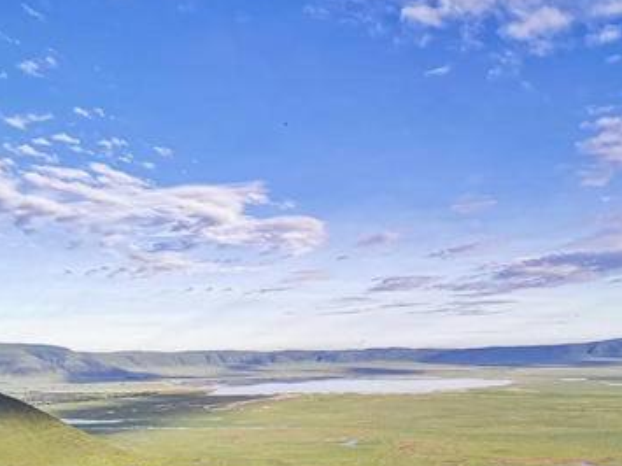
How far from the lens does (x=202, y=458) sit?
70.3 metres

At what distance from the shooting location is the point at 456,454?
239ft

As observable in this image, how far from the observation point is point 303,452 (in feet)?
246

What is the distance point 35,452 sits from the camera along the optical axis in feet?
182

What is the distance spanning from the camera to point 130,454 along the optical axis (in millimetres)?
65427

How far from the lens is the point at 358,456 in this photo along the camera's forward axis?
71441 mm
